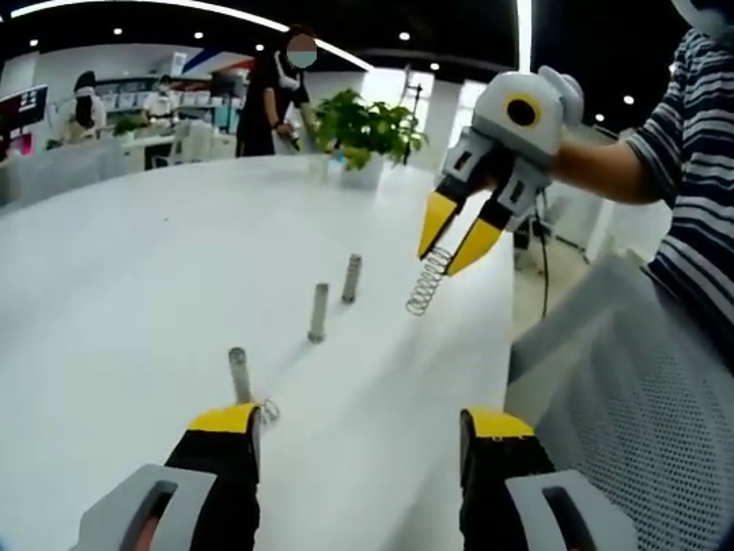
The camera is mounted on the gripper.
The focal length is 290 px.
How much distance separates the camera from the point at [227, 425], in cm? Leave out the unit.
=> 8.5
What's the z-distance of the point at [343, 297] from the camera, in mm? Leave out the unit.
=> 328
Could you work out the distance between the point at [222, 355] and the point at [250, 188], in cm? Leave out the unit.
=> 60.7
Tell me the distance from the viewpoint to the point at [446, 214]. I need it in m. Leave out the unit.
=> 0.191
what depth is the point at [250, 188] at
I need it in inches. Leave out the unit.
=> 27.8
